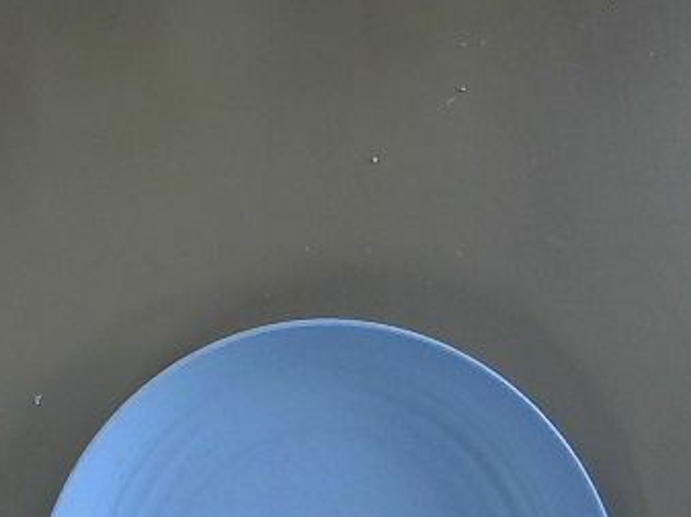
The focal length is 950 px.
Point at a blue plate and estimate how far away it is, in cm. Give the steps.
Pixel: (322, 479)
Edges: (70, 479), (587, 479)
Apparent span = 587 - 70 = 517 px
Actual span: about 20.0 cm
Depth = focal length * actual span / apparent span = 950 * 20.0 / 517 = 36.8 cm
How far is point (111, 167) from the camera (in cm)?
40.5
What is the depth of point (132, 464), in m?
0.38
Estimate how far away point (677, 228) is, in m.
0.40
